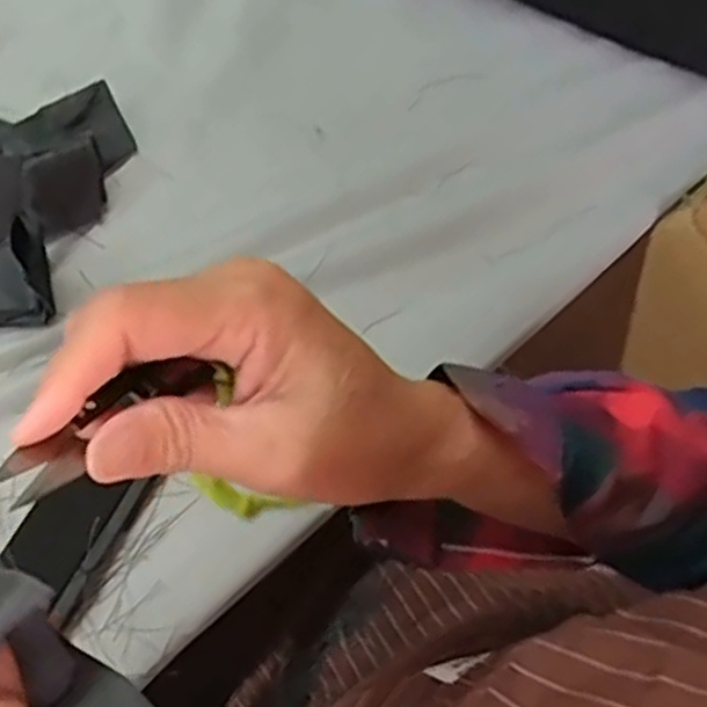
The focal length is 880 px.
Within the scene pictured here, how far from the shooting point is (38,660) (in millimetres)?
230

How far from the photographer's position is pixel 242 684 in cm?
50.1

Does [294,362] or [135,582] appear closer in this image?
[294,362]

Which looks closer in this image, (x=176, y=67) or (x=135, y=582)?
(x=135, y=582)

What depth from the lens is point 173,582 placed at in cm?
45.3

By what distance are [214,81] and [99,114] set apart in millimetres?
88

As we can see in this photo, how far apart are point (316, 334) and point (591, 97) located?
461 mm

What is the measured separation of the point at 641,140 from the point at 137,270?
1.111 ft

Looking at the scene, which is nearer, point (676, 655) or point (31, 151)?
point (676, 655)

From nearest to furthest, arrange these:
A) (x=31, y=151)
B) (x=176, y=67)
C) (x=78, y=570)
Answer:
(x=78, y=570) < (x=31, y=151) < (x=176, y=67)

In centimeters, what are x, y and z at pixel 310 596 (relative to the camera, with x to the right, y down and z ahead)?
(-2.8, 14.7, 52.4)

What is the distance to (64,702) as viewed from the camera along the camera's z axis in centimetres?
23.1

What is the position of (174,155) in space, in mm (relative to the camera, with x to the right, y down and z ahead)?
(-116, -123, 565)

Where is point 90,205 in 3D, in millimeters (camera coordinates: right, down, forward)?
(-160, -88, 527)

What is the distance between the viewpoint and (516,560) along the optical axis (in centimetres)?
39.5

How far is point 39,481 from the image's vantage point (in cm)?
21.3

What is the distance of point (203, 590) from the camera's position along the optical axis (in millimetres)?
453

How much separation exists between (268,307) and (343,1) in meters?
0.451

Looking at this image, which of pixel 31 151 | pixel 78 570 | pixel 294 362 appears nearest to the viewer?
pixel 294 362

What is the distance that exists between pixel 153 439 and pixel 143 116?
1.268ft

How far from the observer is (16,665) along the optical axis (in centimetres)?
22.2

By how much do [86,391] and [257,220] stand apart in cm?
34.8

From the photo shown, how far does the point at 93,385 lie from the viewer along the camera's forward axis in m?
0.222
